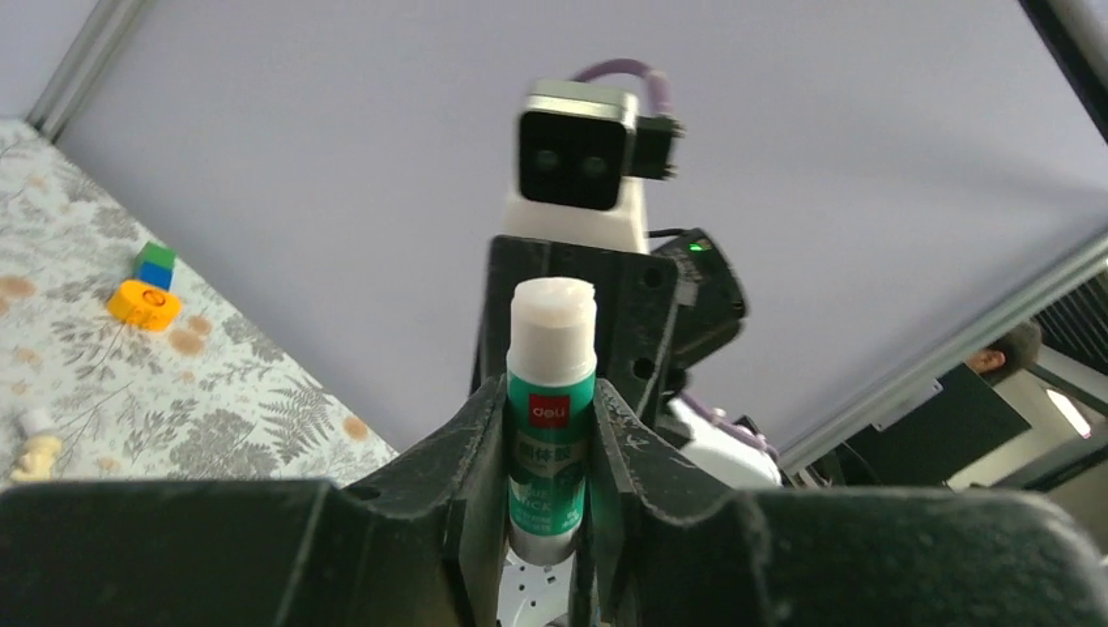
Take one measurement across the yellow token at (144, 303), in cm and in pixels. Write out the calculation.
Real span: about 4.7 cm
Edge pixels: (137, 325), (151, 286)
Span in pixels = sqrt((151 - 137)^2 + (325 - 286)^2) = 41 px
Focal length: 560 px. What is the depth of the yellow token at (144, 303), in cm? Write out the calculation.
Distance = focal length * real span / span in pixels = 560 * 4.7 / 41 = 64.2 cm
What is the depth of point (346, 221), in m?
0.765
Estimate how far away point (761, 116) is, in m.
0.679
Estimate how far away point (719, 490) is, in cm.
8.0
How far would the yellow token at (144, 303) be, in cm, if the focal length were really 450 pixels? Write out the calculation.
Distance = focal length * real span / span in pixels = 450 * 4.7 / 41 = 51.6 cm
